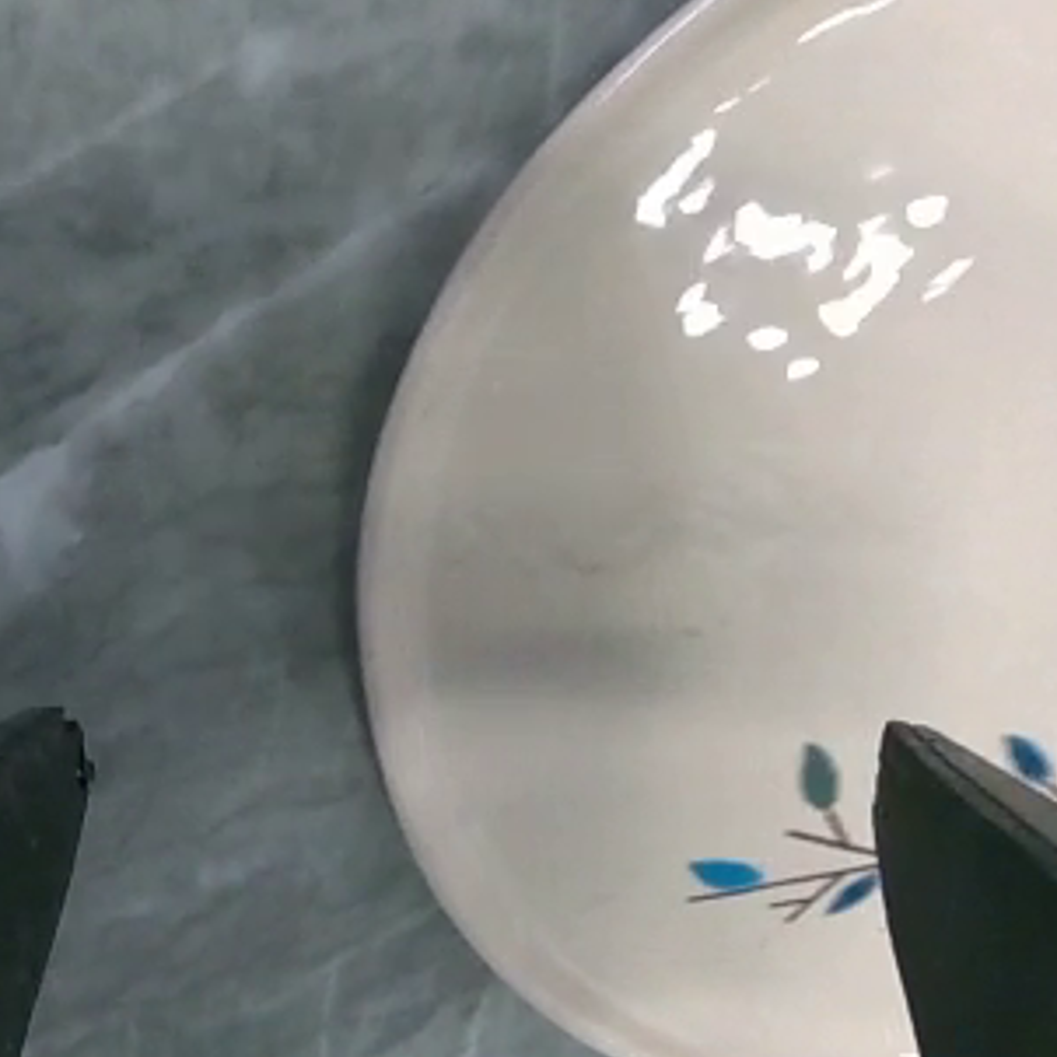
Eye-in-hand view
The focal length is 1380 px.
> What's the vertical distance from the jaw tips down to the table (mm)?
58 mm
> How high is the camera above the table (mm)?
178 mm
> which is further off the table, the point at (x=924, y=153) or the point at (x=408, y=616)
the point at (x=924, y=153)
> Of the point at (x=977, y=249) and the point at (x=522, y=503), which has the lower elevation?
the point at (x=522, y=503)
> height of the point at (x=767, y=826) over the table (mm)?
37 mm
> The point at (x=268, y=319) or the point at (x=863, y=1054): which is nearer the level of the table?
the point at (x=268, y=319)
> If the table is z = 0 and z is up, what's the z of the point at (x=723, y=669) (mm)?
35 mm
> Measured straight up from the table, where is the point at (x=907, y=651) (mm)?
45 mm
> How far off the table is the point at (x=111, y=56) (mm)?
0 mm
